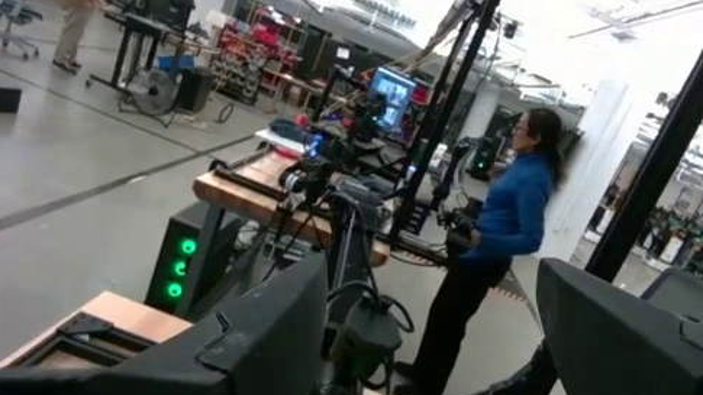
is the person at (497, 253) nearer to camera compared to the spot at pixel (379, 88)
yep
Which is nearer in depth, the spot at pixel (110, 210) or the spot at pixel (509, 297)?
spot at pixel (110, 210)
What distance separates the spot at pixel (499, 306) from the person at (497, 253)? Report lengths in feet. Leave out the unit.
7.3
